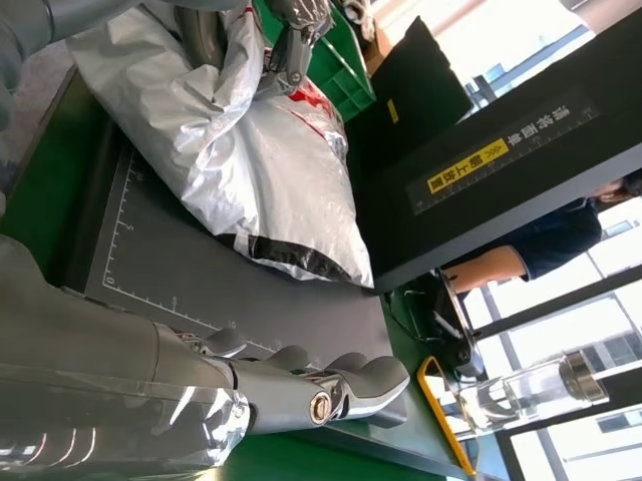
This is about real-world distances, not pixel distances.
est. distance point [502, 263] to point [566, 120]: 73.6 cm.
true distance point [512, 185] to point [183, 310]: 35.5 cm.
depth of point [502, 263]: 113.4 cm.
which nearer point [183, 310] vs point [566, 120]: Point [183, 310].
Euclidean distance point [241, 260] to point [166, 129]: 13.1 cm.
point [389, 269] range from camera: 51.3 cm.
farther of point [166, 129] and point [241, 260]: Point [241, 260].
